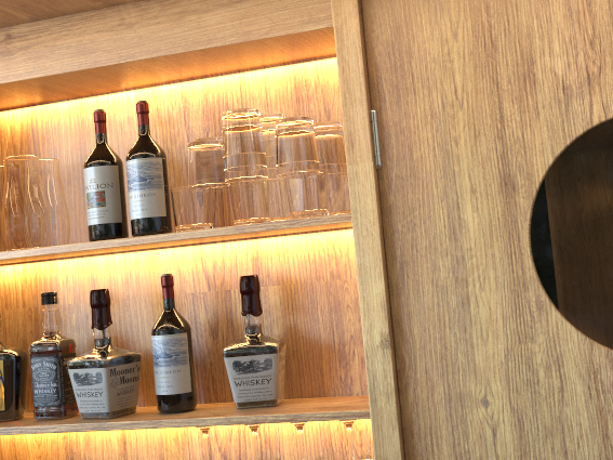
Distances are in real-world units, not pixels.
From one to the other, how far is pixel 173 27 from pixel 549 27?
75cm

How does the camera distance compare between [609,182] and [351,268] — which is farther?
[351,268]

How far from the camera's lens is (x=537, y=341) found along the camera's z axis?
1.76 metres

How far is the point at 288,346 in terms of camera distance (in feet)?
6.99

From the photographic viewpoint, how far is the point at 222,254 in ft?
7.15

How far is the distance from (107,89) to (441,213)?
0.89m

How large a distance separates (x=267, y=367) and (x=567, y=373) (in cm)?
61

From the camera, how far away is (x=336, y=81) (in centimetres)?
211

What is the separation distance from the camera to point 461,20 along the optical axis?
181 cm

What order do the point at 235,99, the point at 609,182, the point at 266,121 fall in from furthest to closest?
the point at 235,99
the point at 266,121
the point at 609,182

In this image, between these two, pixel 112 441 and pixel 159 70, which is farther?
pixel 112 441

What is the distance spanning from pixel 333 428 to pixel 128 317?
1.80 feet

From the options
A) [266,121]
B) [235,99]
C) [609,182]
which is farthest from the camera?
[235,99]

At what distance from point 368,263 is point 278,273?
356 millimetres

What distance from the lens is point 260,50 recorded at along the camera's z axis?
78.7 inches

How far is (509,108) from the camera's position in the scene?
1.78 m

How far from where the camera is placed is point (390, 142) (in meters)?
1.85

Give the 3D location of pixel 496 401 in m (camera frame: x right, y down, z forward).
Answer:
(0.35, 0.31, 1.78)

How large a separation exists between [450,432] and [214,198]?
76 cm

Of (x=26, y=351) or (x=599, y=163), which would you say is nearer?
(x=599, y=163)

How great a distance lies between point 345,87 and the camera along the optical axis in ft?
6.08

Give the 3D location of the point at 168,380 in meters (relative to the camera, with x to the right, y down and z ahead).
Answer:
(-0.29, 0.32, 2.06)

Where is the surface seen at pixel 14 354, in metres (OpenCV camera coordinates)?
(-0.66, 0.28, 2.19)
